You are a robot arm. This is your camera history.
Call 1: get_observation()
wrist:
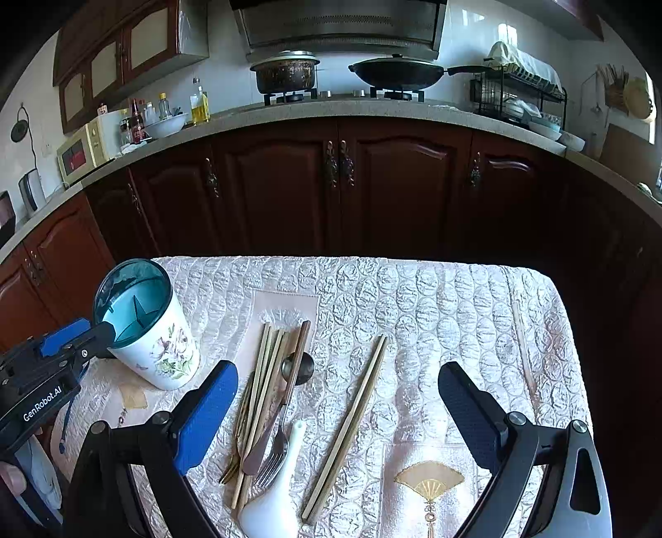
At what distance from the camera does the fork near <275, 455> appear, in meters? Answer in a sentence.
The depth is 0.218 metres.
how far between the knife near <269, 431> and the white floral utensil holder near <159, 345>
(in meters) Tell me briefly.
About 0.151 metres apart.
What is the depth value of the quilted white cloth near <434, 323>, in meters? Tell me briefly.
0.320 metres, roughly.
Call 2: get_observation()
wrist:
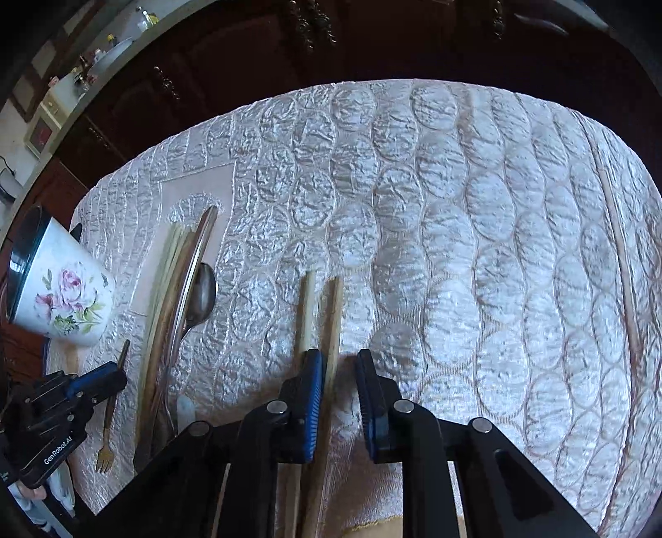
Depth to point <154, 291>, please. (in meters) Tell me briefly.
Close to 0.175 metres.
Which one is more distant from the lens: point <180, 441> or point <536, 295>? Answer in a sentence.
Point <536, 295>, it's more distant.
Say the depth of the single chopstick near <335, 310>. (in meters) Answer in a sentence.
It's about 0.136 metres away.
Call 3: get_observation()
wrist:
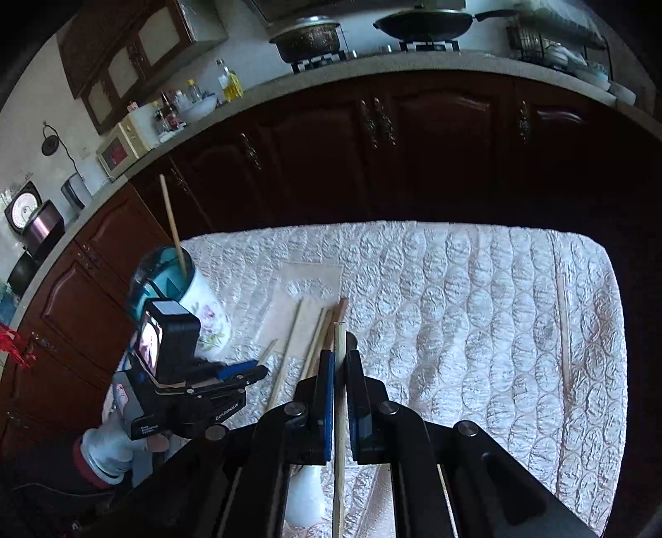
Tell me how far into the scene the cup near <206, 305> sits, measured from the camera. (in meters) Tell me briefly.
Roughly 0.304 metres.
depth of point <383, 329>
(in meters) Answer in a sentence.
I'd say 0.292 metres.
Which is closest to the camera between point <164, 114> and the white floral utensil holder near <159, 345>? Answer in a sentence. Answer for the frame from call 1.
The white floral utensil holder near <159, 345> is closer.
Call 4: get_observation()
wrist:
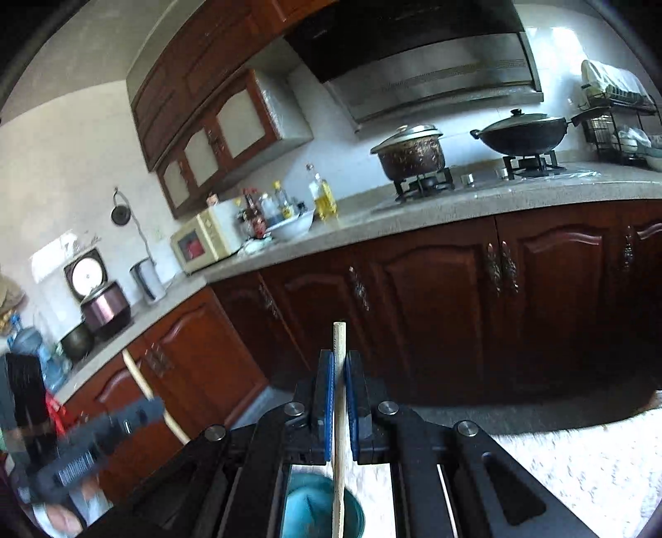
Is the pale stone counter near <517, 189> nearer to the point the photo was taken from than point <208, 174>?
Yep
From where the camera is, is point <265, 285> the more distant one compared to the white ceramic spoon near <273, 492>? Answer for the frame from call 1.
Yep
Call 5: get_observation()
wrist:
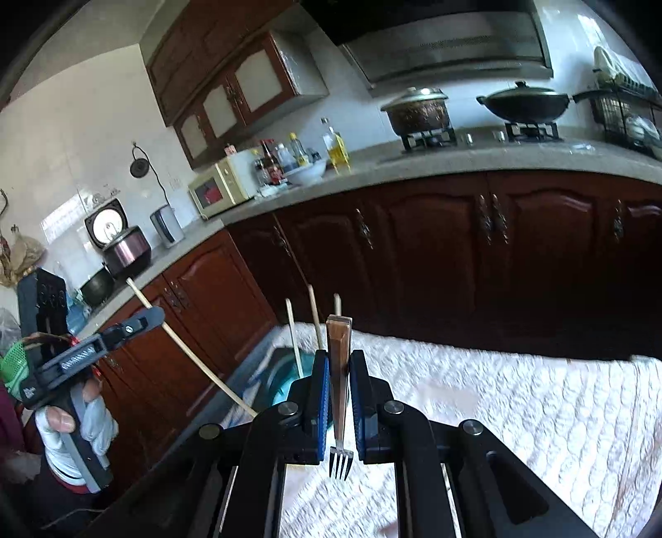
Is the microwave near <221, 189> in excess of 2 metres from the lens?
Nope
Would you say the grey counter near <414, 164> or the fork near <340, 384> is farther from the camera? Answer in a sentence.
The grey counter is deeper.
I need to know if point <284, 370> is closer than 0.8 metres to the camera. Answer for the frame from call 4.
Nope
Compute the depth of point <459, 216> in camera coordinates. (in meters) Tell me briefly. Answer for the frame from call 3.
Around 0.755 metres.
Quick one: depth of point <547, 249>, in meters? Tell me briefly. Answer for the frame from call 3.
0.233 metres or so.
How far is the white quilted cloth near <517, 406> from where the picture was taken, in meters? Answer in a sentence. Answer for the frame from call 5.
Its depth is about 0.268 metres.
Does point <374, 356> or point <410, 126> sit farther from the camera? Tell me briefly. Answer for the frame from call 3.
point <410, 126>
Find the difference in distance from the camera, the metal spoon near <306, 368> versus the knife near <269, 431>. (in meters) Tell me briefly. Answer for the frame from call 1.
Around 0.057 metres deeper.
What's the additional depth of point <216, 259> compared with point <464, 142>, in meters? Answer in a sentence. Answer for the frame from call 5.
I'd say 0.590 metres.
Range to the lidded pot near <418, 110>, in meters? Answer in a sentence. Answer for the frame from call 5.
The camera is 0.631 metres from the lidded pot near <418, 110>.
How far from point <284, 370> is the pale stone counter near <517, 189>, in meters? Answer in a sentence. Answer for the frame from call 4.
The distance is about 1.219 metres.
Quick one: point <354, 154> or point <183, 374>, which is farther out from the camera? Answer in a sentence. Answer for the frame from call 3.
Point <354, 154> is further away.
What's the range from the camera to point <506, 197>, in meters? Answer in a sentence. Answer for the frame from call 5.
The depth is 0.532 metres.
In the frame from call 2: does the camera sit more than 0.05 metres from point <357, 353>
Yep
